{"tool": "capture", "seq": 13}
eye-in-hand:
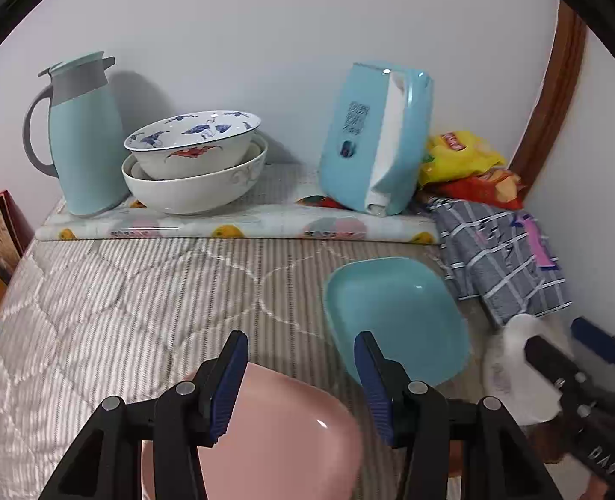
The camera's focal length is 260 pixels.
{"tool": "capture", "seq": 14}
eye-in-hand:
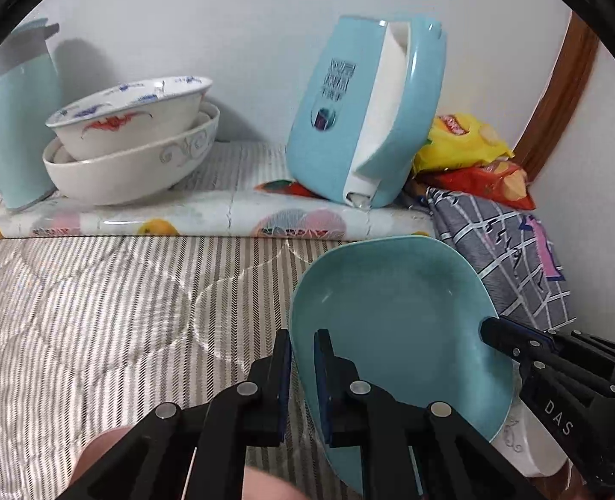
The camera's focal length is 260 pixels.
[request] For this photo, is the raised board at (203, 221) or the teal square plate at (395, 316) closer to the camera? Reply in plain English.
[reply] That would be the teal square plate.
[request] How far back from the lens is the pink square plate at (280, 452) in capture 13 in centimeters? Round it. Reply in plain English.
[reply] I'd say 15 cm.
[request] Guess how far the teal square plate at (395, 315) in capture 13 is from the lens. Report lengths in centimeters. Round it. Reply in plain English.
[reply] Roughly 25 cm from the viewpoint.
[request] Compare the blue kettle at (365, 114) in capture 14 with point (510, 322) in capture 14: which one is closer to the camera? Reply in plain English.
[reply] The closer one is point (510, 322) in capture 14.
